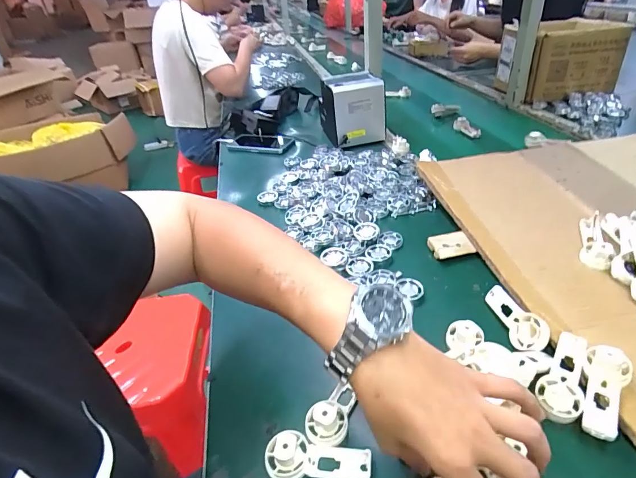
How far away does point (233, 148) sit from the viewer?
99.7 cm

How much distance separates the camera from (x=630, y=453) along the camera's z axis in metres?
0.327

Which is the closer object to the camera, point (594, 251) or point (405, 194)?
point (594, 251)

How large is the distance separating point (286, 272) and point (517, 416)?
0.206 m

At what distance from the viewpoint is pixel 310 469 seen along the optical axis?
1.163 ft

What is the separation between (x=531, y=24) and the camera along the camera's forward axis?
100.8 centimetres

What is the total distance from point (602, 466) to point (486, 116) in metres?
1.076

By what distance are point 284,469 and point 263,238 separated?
202 mm

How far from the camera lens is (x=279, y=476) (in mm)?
346

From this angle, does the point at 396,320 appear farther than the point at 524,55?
No

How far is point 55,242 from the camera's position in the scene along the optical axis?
277mm

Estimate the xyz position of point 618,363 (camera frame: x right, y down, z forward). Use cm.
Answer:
(28.3, 11.7, 35.6)

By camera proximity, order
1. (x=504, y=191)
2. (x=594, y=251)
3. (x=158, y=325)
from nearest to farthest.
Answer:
(x=594, y=251) → (x=504, y=191) → (x=158, y=325)

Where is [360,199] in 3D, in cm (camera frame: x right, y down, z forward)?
(7.8, -7.2, 70.2)

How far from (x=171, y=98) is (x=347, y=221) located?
3.619 feet

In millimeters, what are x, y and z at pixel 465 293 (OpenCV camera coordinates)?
(193, 70, 501)

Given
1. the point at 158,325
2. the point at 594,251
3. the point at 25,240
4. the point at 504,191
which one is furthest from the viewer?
the point at 158,325

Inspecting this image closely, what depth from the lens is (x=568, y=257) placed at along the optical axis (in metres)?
0.510

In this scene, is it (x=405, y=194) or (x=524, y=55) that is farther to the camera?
(x=524, y=55)

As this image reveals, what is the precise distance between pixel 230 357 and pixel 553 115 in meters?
1.071

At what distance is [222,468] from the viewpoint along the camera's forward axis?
1.212 ft

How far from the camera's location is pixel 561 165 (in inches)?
27.58

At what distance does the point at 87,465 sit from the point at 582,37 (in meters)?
1.373
